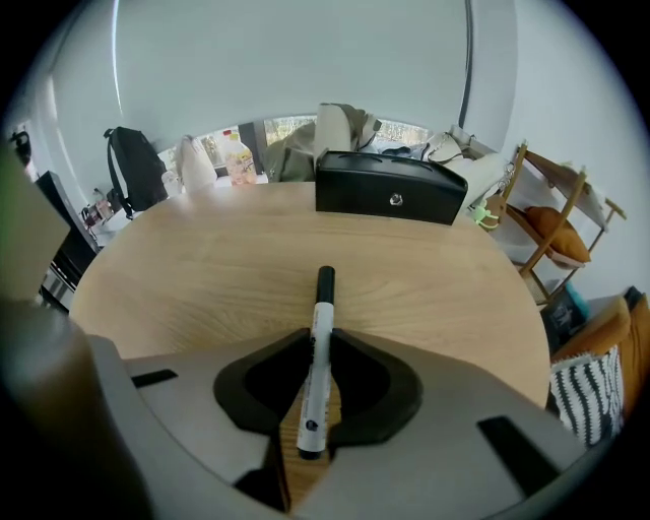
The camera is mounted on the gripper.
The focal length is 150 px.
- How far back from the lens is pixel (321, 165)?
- 21.5 centimetres
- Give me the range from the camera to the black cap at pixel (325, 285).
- 13.0 centimetres
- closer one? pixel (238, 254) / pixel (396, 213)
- Pixel (238, 254)
